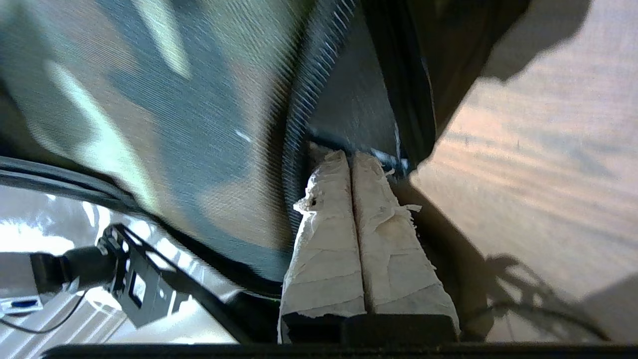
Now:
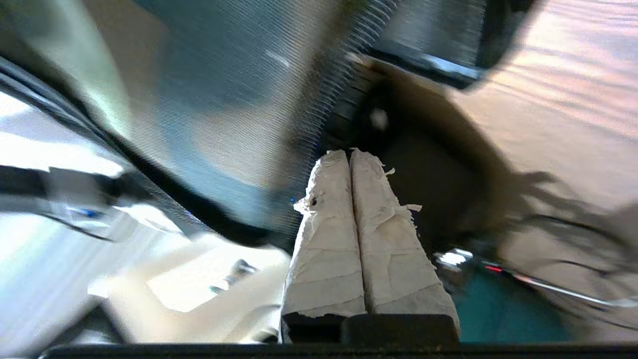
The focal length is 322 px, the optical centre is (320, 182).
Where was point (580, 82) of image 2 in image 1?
[521, 169]
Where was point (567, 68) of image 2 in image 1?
[508, 156]
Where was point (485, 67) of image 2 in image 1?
[408, 156]
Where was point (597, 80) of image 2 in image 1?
[535, 168]
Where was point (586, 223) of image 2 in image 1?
[557, 309]
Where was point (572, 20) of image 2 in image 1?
[502, 114]
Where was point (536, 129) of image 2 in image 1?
[491, 212]
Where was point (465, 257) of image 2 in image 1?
hidden
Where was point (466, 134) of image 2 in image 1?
[428, 215]
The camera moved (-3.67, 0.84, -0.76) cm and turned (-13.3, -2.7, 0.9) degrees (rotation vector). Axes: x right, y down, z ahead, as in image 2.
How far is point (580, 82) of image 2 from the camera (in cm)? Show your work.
In image 1: (521, 169)
Lens distortion: small
Without the rotation = (521, 169) rotated by (13.3, 2.7, -0.9) degrees = (550, 87)
Parallax in x = 550 - 580 = -30 px
Pixels from centre = 550 - 320 = 230 px
Depth = (focal length · move right - pixels from centre · move ahead) / parallax = (322 · (-3.67) - 230 · (-0.76)) / (-30) = (-1181.74 - (-174.8)) / (-30) = -1006.94 / (-30) = 33.6 cm
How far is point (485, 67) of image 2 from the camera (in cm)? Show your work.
In image 1: (408, 156)
Lens distortion: small
Without the rotation = (408, 156) rotated by (13.3, 2.7, -0.9) degrees = (428, 75)
Parallax in x = 428 - 485 = -57 px
Pixels from centre = 428 - 320 = 108 px
Depth = (focal length · move right - pixels from centre · move ahead) / parallax = (322 · (-3.67) - 108 · (-0.76)) / (-57) = (-1181.74 - (-82.08)) / (-57) = -1099.66 / (-57) = 19.3 cm
